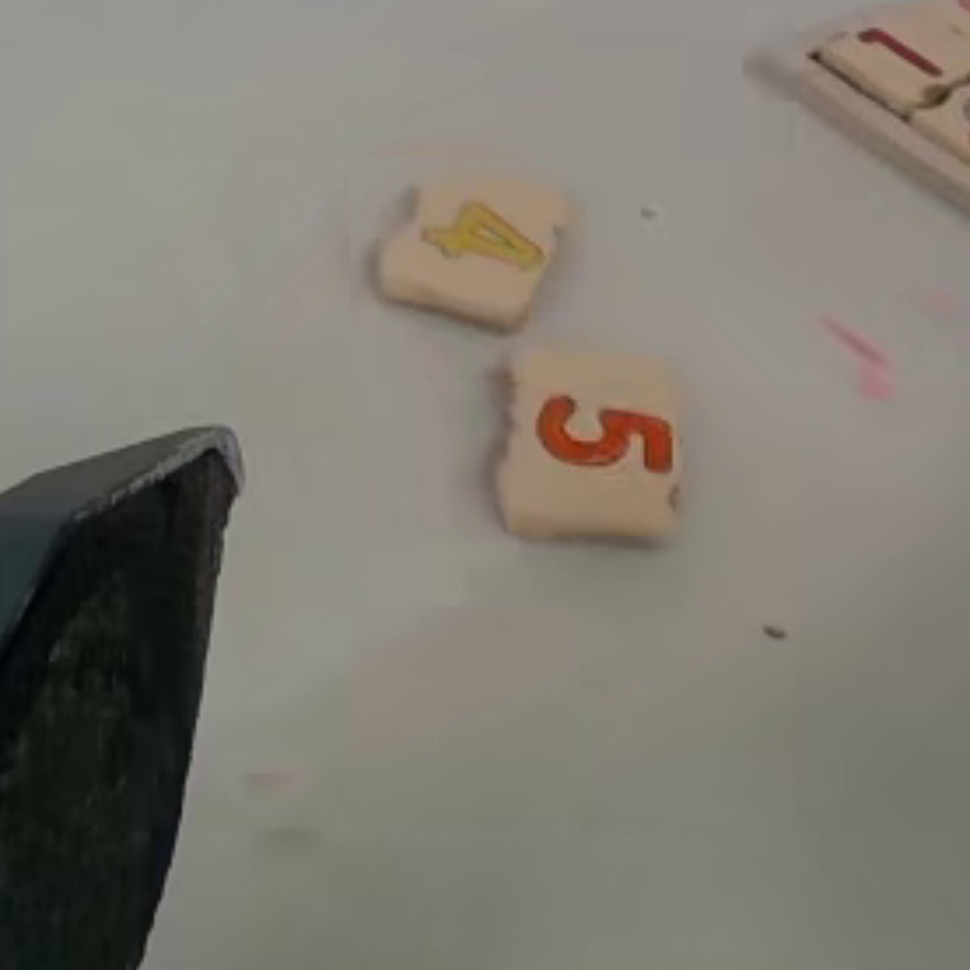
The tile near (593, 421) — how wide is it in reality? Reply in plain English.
27 mm
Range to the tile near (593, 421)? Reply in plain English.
Roughly 218 mm from the viewpoint.
